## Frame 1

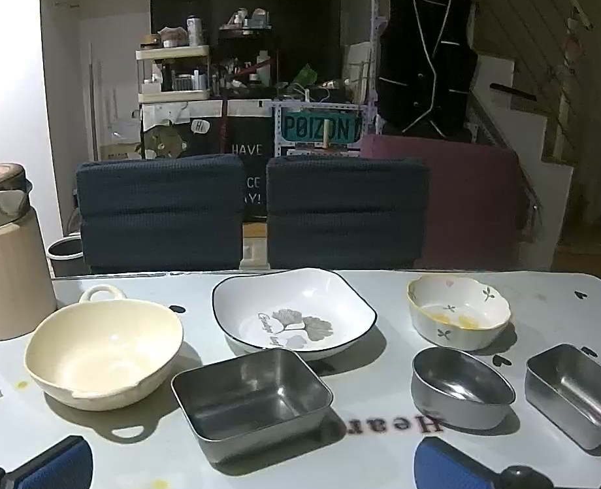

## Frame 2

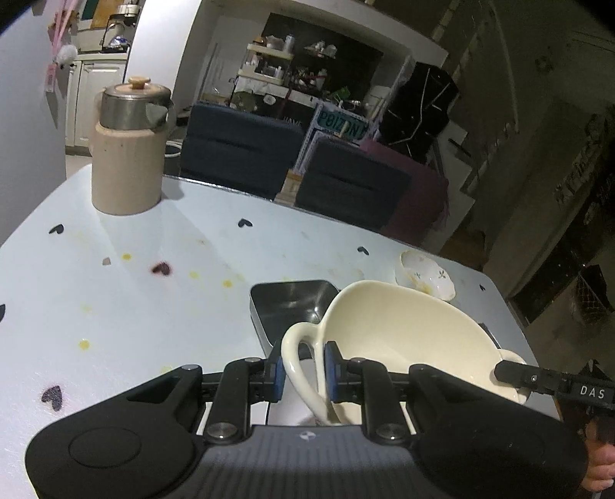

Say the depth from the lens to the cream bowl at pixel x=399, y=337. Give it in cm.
22.4 centimetres

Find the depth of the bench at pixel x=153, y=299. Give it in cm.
34.6 centimetres

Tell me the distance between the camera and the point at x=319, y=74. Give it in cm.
172.9 centimetres

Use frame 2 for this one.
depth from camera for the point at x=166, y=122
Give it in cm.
39.8 centimetres

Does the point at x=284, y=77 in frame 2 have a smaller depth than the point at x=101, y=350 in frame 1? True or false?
false

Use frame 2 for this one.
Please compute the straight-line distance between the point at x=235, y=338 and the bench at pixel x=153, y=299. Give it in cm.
12.4 centimetres

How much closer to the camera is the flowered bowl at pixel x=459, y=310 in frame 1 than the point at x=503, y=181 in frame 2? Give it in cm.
158.8 centimetres

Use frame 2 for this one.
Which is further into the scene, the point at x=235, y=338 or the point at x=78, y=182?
the point at x=78, y=182

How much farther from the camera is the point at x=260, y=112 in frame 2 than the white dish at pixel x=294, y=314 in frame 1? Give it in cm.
114.0 centimetres

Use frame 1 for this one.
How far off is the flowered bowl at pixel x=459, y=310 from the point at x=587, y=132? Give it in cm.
245.2 centimetres

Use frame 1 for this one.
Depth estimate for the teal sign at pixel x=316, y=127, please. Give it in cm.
222.0 centimetres

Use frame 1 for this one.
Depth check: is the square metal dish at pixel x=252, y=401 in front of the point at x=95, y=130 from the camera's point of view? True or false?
true

